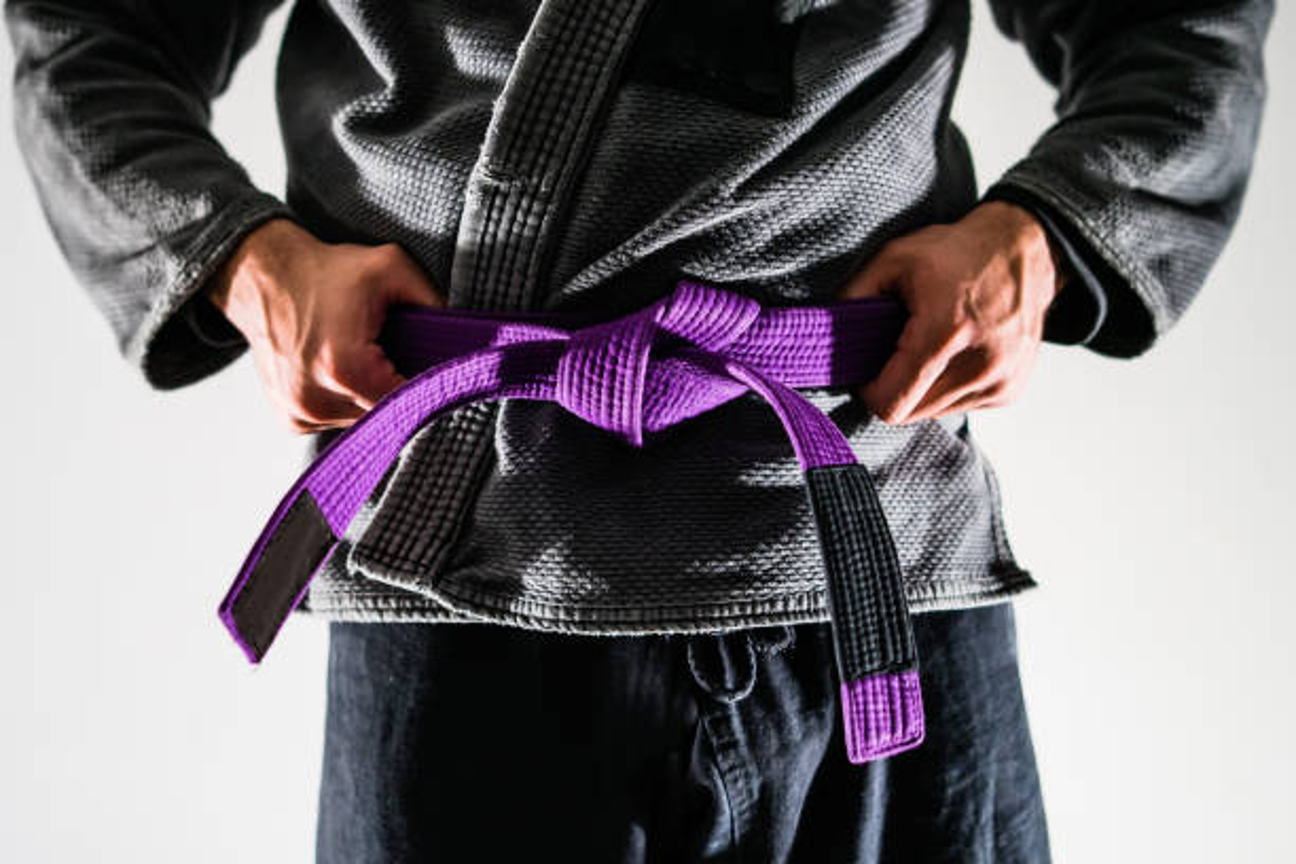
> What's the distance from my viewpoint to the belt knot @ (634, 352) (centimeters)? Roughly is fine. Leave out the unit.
67
